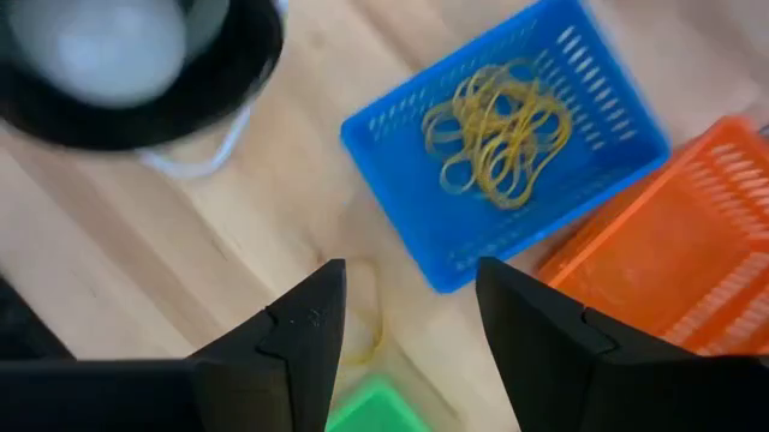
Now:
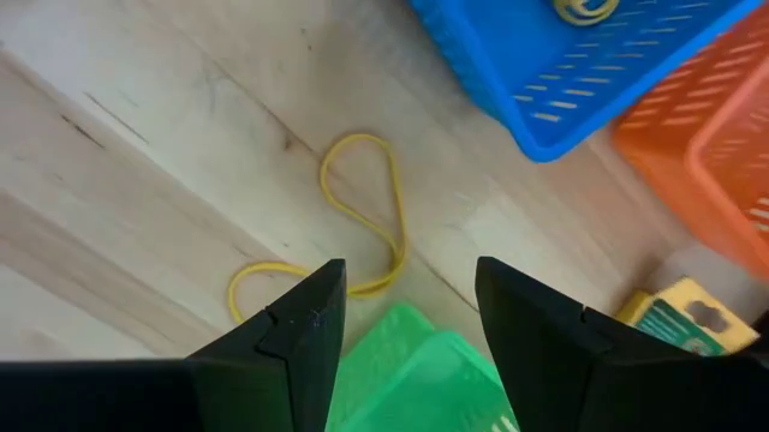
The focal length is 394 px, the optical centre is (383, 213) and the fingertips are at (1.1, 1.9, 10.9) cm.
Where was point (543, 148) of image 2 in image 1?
[446, 284]
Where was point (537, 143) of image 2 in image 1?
[443, 281]
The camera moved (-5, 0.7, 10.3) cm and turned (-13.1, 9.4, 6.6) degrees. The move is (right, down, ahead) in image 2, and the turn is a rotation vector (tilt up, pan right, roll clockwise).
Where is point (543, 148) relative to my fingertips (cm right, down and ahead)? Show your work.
In image 1: (446, 284)
Lens distortion: small
Corrected for the turn = (446, 284) rotated by (13.1, -9.4, -6.6) degrees = (383, 189)
Shift in x = 383 - 543 = -160 px
Pixels from centre = 383 - 383 = 0 px
Depth = (focal length * move right - pixels from centre * move ahead) / shift = (394 * (-5) - 0 * 10.3) / (-160) = (-1970 - 0) / (-160) = -1970 / (-160) = 12.3 cm
Right of the camera = (x - centre x) * depth / focal length = (543 - 383) * 12.3 / 394 = 5.0 cm
Down from the camera = (y - centre y) * depth / focal length = (148 - 213) * 12.3 / 394 = -2.0 cm
From the fingertips = (right, down, depth) - fingertips = (5.0, -2.0, 12.3) - (1.1, 1.9, 10.9) = (3.9, -3.9, 1.4) cm
Is that point where the fingertips would close? no
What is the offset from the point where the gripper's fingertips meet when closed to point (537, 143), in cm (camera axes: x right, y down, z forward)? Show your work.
In image 1: (443, 281)
Lens distortion: small
Corrected for the turn = (443, 281) rotated by (13.1, -9.4, -6.6) degrees = (380, 186)
Shift in x = 380 - 537 = -157 px
Pixels from centre = 380 - 383 = -3 px
Depth = (focal length * move right - pixels from centre * move ahead) / shift = (394 * (-5) - (-3) * 10.3) / (-157) = (-1970 - (-30.9)) / (-157) = -1939.1 / (-157) = 12.4 cm
Right of the camera = (x - centre x) * depth / focal length = (537 - 383) * 12.4 / 394 = 4.8 cm
Down from the camera = (y - centre y) * depth / focal length = (143 - 213) * 12.4 / 394 = -2.2 cm
From the fingertips = (right, down, depth) - fingertips = (4.8, -2.2, 12.4) - (1.1, 1.9, 10.9) = (3.7, -4.1, 1.5) cm
Is that point where the fingertips would close? no
